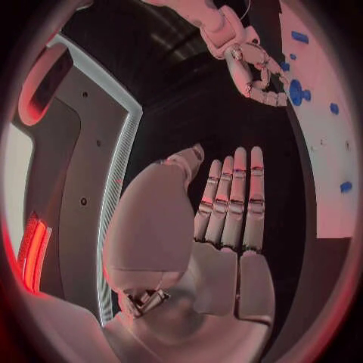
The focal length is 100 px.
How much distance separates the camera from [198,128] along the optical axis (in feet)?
2.67

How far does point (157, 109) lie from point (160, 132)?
0.38m

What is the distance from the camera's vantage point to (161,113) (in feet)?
3.84

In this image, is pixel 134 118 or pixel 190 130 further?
pixel 134 118

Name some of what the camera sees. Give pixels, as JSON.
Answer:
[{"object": "gear", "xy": [297, 91]}]

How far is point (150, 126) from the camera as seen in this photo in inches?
48.38

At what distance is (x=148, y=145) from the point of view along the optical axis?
1141mm

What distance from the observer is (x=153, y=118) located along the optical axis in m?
1.25

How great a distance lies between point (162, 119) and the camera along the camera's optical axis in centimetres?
111.5

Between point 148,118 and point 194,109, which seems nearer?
point 194,109

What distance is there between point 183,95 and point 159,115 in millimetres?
365

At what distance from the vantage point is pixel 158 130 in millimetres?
1106

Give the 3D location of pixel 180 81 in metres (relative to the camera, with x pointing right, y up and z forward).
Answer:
(-0.040, 1.093, 1.142)

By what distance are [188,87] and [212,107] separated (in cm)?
47.8

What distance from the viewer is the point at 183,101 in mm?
1003

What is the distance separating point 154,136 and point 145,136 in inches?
8.02

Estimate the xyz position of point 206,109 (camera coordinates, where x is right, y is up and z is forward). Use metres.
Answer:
(0.209, 0.514, 0.812)
